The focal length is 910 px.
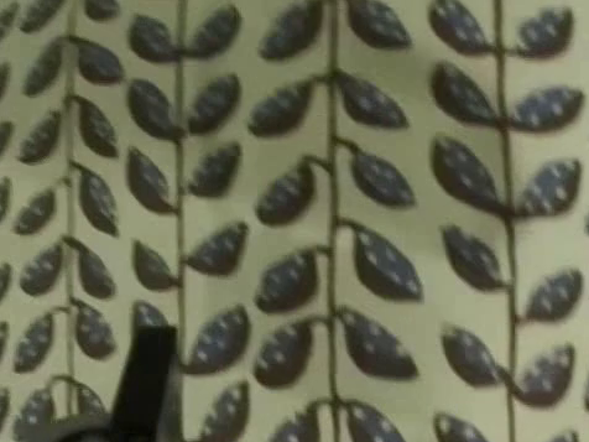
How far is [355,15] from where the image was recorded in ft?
0.742

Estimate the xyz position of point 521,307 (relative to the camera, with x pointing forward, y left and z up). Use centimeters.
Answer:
(21.7, -5.3, -2.1)

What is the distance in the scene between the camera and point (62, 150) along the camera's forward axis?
265 mm

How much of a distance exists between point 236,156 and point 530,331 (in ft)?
0.279

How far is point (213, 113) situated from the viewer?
0.241m

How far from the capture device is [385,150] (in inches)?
8.76

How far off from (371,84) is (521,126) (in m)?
0.037

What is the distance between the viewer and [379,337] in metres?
0.216

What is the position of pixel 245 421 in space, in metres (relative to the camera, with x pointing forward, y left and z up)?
(0.225, 0.012, -0.050)

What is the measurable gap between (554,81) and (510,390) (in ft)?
0.242

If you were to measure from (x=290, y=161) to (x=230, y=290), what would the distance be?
0.120ft

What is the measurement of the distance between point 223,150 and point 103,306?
5.8cm

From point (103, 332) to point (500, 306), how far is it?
110 millimetres

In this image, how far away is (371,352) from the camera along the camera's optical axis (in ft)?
0.709

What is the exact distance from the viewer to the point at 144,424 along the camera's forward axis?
12.3cm

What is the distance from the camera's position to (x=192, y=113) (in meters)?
0.244

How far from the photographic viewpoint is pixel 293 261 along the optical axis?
0.742 ft

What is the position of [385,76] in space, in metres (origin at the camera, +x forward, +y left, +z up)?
(0.223, -0.022, 0.035)
